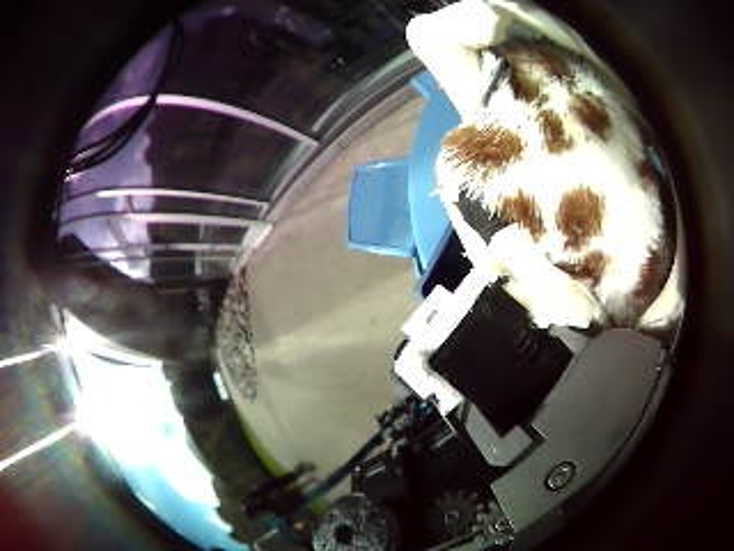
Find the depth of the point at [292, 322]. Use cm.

The point at [292, 322] sits about 221.9 cm away.

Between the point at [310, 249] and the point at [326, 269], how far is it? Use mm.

Approximately 352 mm.

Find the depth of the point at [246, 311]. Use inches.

Maybe 132.9 in.

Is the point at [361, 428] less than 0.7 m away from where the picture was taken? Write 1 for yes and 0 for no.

0

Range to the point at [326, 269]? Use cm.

About 173.6 cm from the camera.

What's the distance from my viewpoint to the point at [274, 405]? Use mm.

Somewhere near 3199 mm.

